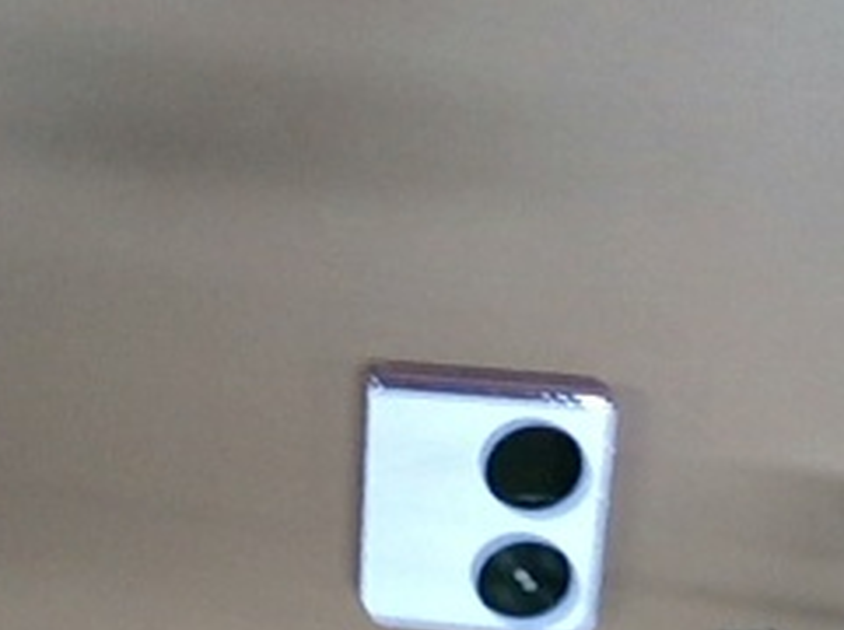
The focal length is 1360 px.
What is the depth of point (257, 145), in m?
0.402
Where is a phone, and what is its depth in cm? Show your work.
Pixel: (488, 502)
Endpoints: (357, 494), (609, 513)
Apparent size = √((609 − 357)² + (513 − 494)²) = 253 px
Actual size ≈ 7.8 cm
Depth = focal length × actual size ÷ apparent size = 1360 × 7.8 ÷ 253 = 41.9 cm
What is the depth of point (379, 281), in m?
0.412
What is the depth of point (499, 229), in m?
0.402
